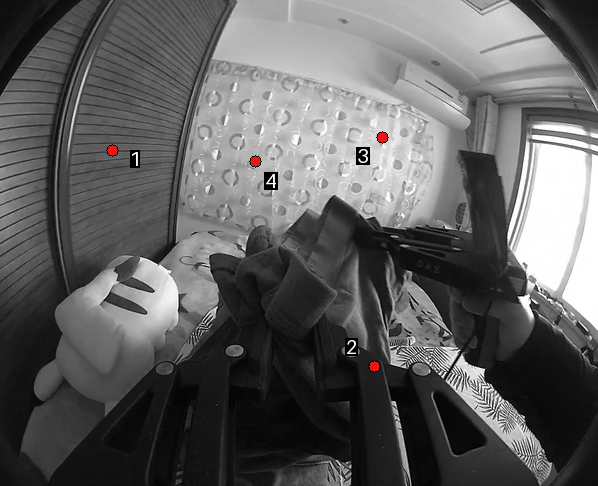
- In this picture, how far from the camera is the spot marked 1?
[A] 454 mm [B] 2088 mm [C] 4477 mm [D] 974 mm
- A
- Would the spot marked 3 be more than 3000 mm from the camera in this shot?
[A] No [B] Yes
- A
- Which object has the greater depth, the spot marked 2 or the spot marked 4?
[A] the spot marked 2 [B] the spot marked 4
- B
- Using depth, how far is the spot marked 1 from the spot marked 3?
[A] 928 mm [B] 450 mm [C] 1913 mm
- C
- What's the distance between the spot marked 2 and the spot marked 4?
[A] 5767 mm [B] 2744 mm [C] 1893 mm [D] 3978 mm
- C
